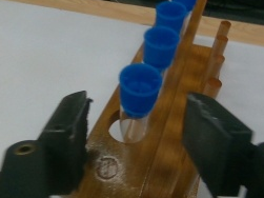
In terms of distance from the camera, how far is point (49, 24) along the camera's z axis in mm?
360

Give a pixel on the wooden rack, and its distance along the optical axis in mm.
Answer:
[117,165], 106 mm

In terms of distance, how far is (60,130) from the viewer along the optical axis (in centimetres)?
7.0

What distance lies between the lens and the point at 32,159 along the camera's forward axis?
0.060m

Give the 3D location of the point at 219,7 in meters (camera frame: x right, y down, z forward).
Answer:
(0.640, -0.674, 1.737)

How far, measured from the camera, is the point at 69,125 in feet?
0.236

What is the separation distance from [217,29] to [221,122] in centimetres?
35.1

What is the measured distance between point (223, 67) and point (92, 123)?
176 millimetres

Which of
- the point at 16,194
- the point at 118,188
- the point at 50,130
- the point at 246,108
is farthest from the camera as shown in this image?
the point at 246,108

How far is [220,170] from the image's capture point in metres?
0.073

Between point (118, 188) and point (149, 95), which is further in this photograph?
point (118, 188)

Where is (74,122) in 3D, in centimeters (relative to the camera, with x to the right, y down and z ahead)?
(-1.9, 0.8, 7.4)

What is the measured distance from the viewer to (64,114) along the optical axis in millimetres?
80

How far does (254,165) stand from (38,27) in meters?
0.367

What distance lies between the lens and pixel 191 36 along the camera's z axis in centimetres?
18.0

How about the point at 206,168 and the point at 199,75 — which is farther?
the point at 199,75

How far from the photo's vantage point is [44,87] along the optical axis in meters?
0.260

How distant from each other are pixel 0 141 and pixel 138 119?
0.184m
